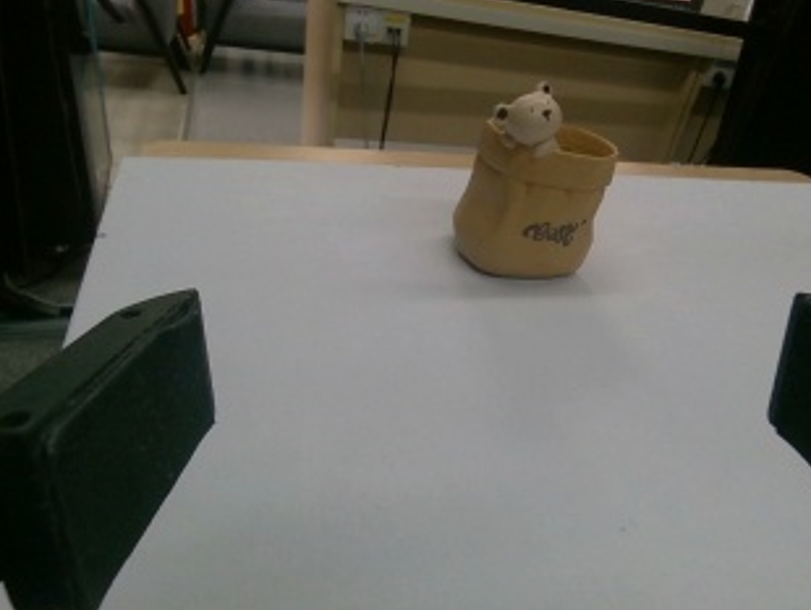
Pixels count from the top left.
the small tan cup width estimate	7.6 centimetres
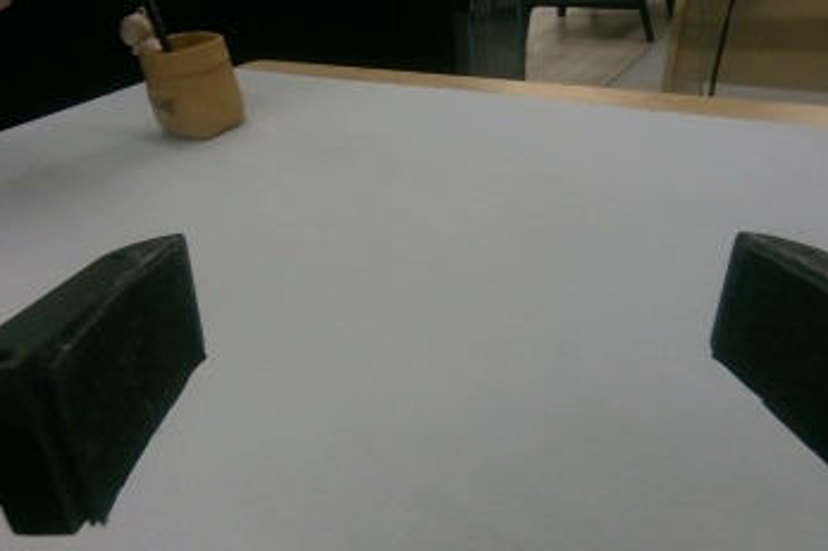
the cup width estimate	7.8 centimetres
